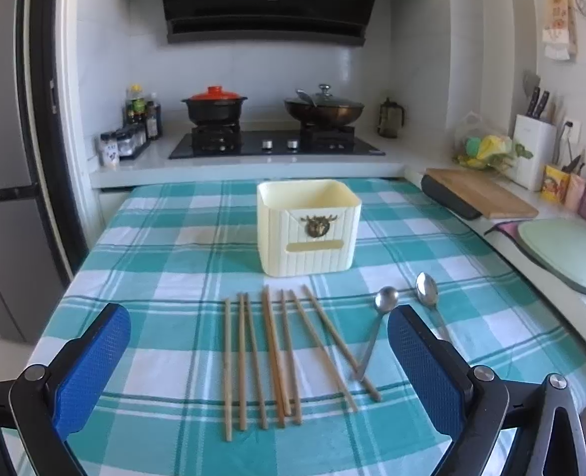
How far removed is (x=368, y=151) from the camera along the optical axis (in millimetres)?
1065

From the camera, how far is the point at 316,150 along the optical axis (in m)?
1.041

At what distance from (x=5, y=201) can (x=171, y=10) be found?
96.6 cm

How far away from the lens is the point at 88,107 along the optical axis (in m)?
0.749

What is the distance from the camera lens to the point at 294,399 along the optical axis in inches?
12.46

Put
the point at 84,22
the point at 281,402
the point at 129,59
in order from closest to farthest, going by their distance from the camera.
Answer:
the point at 281,402
the point at 84,22
the point at 129,59

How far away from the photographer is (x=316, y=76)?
4.321 feet

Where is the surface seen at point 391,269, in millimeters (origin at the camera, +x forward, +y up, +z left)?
(551, -59, -184)

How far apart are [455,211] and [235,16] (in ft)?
3.549

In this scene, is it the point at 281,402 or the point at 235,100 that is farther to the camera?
the point at 235,100

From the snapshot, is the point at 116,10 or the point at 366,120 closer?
the point at 116,10

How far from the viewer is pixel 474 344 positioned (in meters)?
0.385

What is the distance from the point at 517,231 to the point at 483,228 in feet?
0.309

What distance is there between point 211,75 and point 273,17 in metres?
0.393

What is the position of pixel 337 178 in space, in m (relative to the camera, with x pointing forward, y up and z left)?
(0.951, 0.183, -0.143)

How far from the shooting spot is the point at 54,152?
2.167 feet

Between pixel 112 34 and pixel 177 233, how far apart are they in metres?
0.915

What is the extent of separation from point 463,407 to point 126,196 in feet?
3.238

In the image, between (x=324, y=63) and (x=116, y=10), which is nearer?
(x=116, y=10)

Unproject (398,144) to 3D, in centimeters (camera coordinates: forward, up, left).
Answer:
(124.3, 39.6, -46.5)

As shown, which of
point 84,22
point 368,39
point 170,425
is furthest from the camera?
point 368,39

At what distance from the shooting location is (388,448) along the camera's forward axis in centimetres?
25.8

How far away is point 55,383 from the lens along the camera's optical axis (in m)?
0.057
